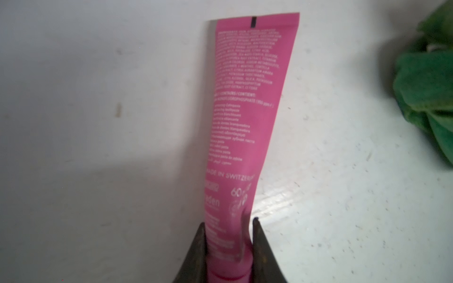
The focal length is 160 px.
(1) Left or right: which way must the jaws travel to line up with the pink tube near x=253, y=40?
A) right
B) left
Solution: A)
(2) how much further does the gripper need to advance to be level with the pink tube near x=253, y=40
A) 0.023 m
B) 0.100 m
C) 0.048 m
Solution: C)
